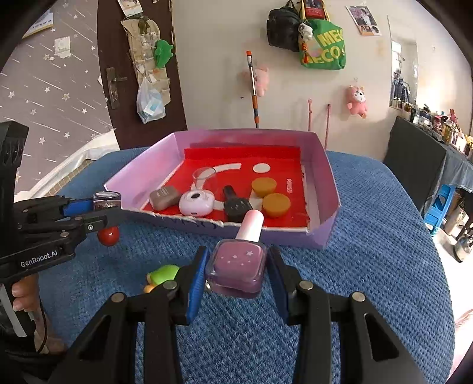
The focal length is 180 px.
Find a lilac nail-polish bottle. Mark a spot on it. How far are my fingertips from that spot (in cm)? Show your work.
Where the fingertips would meet: pixel (238, 255), depth ≈ 12.9 cm
Lilac nail-polish bottle: pixel (235, 267), depth ≈ 10.4 cm
Ahead = object depth − fingertip depth = 10.4 − 12.9 = -2.5 cm
Right of the fingertips ≈ -0.2 cm
Down from the fingertips ≈ 0.1 cm
Distance = √(ahead² + right² + down²) = √((-2.5)² + (-0.2)² + 0.1²) = 2.5 cm
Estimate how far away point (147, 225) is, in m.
0.25
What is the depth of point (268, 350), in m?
0.12
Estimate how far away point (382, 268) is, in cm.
15.6
